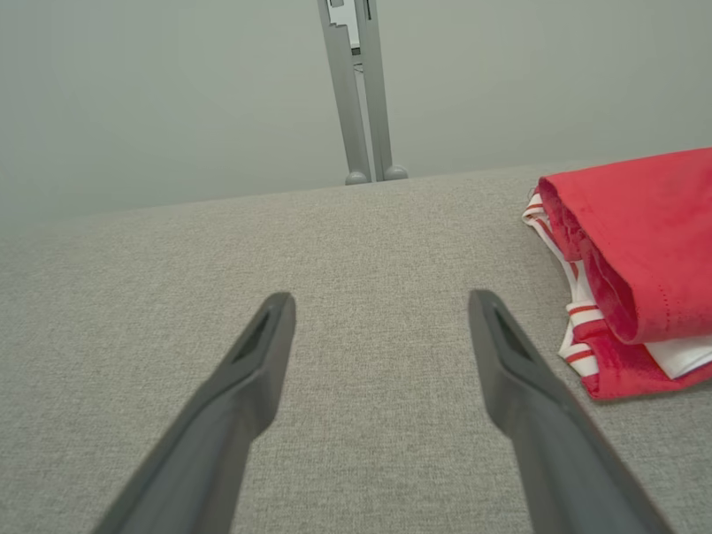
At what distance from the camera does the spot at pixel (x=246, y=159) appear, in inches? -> 29.8
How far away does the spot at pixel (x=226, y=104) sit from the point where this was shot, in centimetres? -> 70.1
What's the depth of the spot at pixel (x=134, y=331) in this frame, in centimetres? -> 29.0
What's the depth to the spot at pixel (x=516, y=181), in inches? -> 15.9
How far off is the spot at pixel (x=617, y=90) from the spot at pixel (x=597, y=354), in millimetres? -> 613
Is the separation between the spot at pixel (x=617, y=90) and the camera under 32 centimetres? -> no
